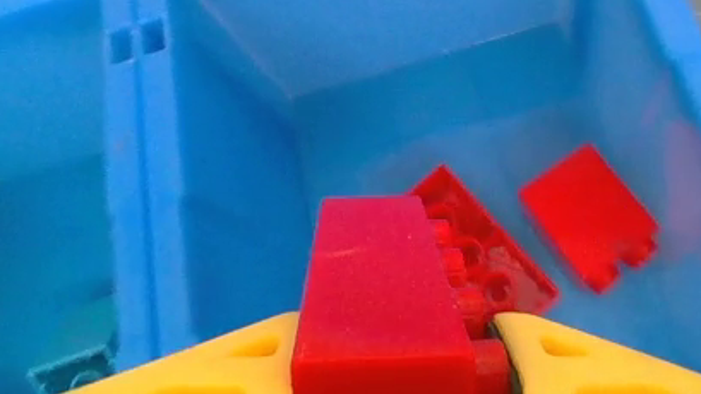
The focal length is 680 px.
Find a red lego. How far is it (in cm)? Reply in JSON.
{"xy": [581, 206], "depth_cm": 23.3}
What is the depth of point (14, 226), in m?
0.308
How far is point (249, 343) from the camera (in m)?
0.079
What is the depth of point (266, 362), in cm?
7.4
